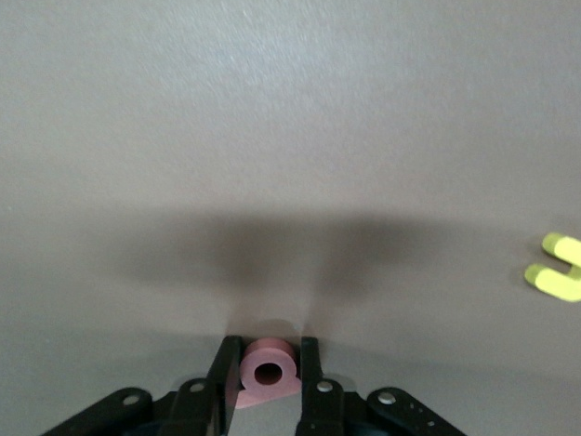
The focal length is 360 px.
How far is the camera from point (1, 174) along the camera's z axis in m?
0.14

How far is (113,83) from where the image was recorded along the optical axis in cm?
13.5

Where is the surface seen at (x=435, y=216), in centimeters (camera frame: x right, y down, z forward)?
(5.7, -0.1, 14.1)

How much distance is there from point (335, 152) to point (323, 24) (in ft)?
0.15

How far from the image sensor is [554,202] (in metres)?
0.14

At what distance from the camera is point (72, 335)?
154mm

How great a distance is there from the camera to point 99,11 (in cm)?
13.1

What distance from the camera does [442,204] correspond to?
140 millimetres

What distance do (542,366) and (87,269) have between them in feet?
0.64

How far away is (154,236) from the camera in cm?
14.5

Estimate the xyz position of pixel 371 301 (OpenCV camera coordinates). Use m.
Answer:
(0.033, 0.035, 0.148)

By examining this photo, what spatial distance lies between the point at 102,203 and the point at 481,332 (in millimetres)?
164

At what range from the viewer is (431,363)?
15.2cm

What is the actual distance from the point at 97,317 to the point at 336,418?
11.1cm

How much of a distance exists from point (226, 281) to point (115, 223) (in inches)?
1.97

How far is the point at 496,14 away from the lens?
0.13 m

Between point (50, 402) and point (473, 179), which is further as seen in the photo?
point (50, 402)

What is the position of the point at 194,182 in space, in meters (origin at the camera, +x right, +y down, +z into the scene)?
(-0.037, -0.014, 0.141)

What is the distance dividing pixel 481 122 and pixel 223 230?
10.7 cm

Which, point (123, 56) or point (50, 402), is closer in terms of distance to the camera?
point (123, 56)

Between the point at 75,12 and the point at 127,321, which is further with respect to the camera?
the point at 127,321
